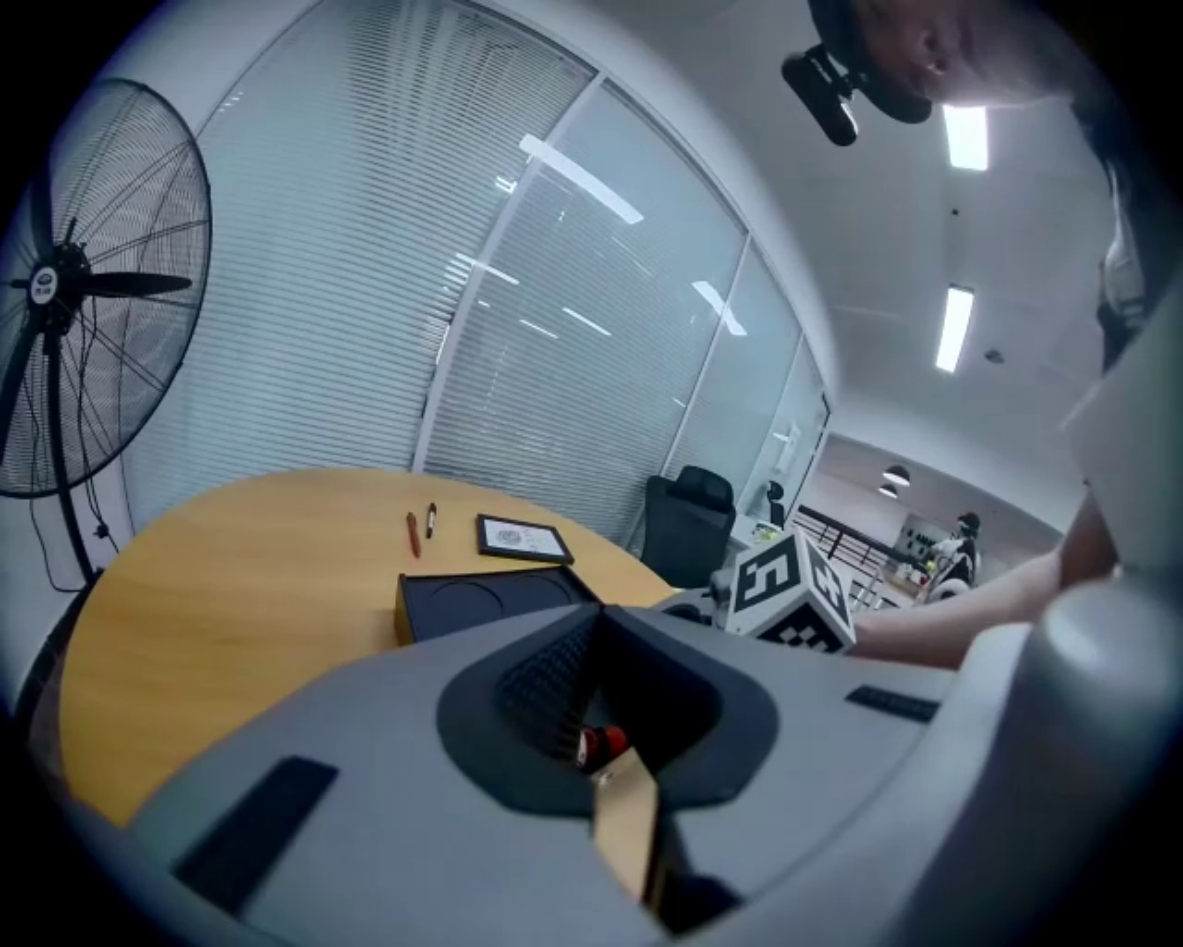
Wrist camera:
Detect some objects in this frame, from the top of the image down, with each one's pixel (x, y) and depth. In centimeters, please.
black office chair: [690, 518], 130.2 cm
black framed picture: [496, 535], 56.8 cm
black and white marker cube: [786, 592], 13.6 cm
black box: [426, 607], 25.2 cm

